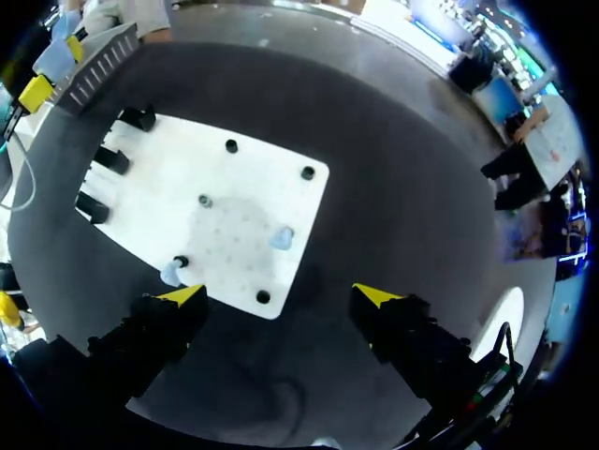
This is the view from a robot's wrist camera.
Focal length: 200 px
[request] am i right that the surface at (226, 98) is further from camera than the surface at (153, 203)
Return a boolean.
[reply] True
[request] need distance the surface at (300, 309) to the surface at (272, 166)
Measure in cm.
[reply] Roughly 13.7 cm.
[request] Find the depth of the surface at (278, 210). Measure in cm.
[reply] Roughly 17.8 cm.
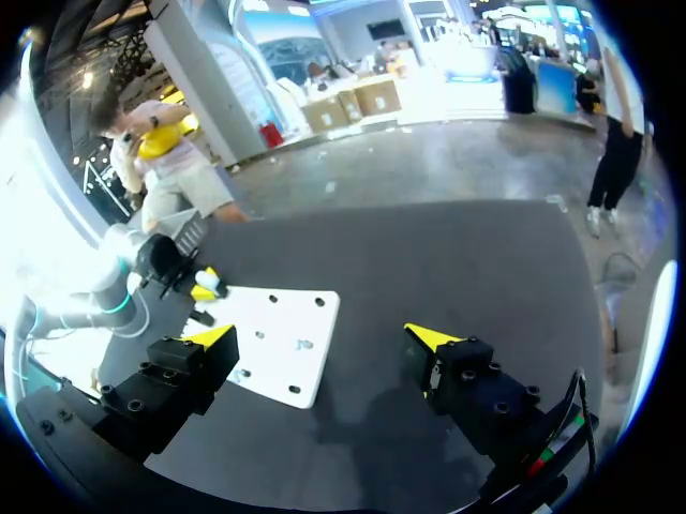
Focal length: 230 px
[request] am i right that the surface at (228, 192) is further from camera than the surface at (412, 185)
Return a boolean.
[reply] False
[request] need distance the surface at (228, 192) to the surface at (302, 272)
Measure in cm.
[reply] Roughly 93.4 cm.
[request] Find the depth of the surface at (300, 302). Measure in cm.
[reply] Roughly 31.5 cm.
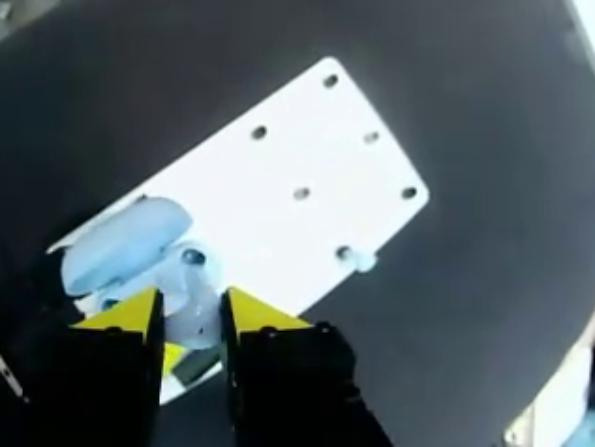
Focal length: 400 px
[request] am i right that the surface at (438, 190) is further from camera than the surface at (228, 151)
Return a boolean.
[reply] True
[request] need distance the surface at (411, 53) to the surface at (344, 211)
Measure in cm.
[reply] Roughly 17.1 cm.
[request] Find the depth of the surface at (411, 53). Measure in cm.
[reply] Roughly 35.5 cm.
